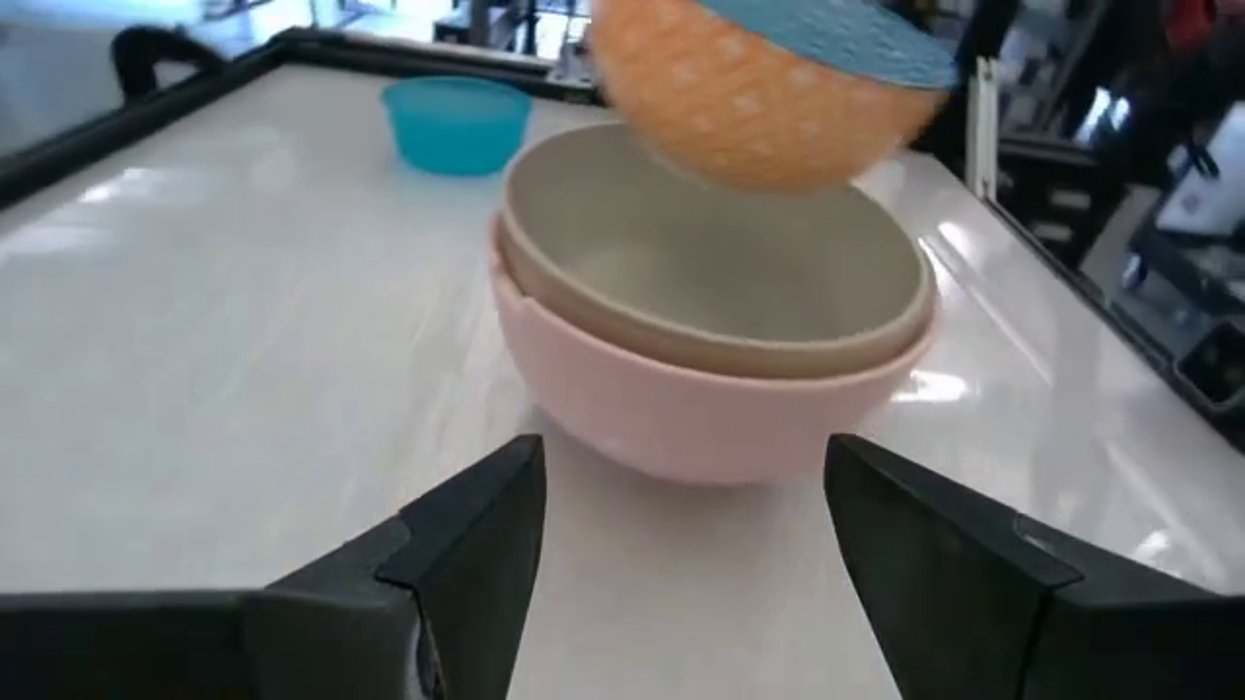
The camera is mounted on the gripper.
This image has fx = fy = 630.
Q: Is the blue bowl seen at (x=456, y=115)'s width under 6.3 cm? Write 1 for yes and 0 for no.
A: 0
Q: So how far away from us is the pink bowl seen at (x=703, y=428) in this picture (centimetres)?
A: 20.8
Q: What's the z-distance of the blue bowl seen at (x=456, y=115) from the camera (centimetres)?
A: 48.9
